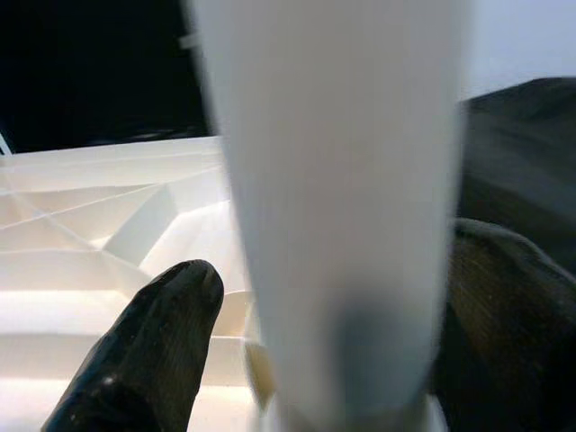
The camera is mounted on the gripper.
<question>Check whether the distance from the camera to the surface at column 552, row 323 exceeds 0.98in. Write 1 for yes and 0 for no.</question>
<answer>1</answer>
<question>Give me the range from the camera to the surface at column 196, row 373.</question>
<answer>7.6cm</answer>
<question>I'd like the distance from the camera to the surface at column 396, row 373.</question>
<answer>6.6cm</answer>
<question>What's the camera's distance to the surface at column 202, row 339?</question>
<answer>8.0cm</answer>
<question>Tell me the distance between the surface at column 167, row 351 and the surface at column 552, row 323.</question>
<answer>6.7cm</answer>
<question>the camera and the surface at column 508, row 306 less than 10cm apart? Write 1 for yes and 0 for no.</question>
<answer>1</answer>
